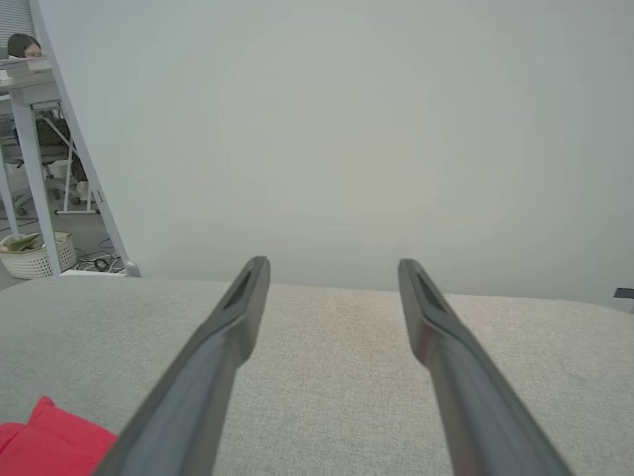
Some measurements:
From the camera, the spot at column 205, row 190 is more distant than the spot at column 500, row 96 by 25.3 cm.
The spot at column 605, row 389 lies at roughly 29.7 cm from the camera.
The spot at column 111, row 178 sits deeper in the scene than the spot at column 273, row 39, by 26.8 cm.
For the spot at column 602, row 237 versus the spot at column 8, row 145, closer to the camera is the spot at column 602, row 237.
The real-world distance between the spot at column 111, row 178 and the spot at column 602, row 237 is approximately 104.5 cm.
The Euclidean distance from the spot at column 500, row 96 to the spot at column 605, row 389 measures 40.3 cm.
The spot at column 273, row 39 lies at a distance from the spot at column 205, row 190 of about 34.7 cm.
